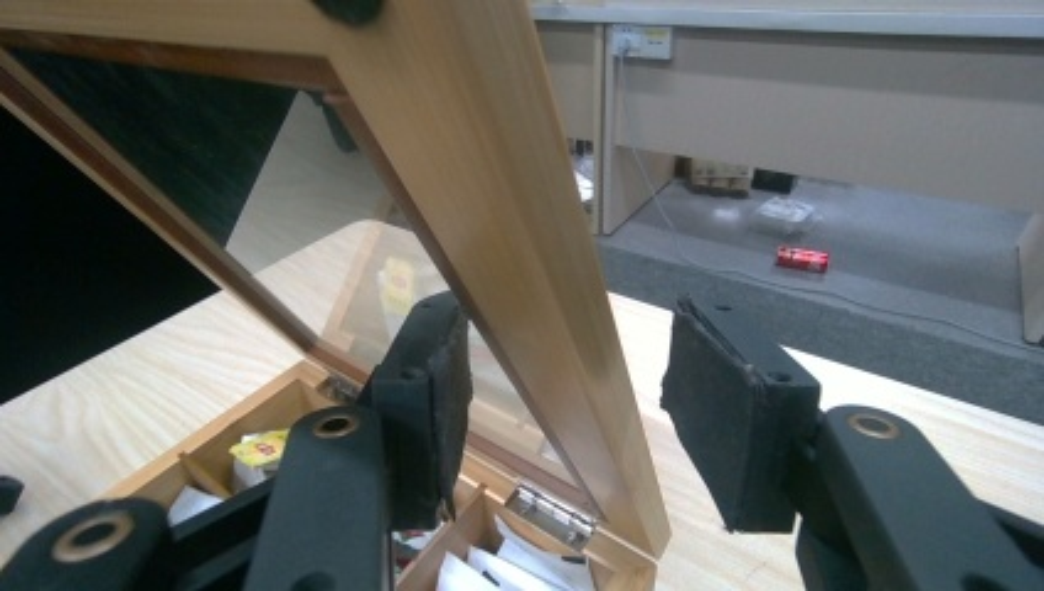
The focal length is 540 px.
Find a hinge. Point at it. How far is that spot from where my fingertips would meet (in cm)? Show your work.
Where the fingertips would meet: at (563, 327), depth ≈ 11.2 cm
Hinge: at (530, 503), depth ≈ 23.3 cm
Forward = object depth - fingertip depth = 23.3 - 11.2 = 12.1 cm
Right of the fingertips ≈ -0.5 cm
Down from the fingertips ≈ 8.4 cm
Distance = √(forward² + right² + down²) = √(12.1² + (-0.5)² + 8.4²) = 14.7 cm
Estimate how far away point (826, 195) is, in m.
2.010
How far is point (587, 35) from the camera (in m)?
1.545
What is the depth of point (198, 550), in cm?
5.9
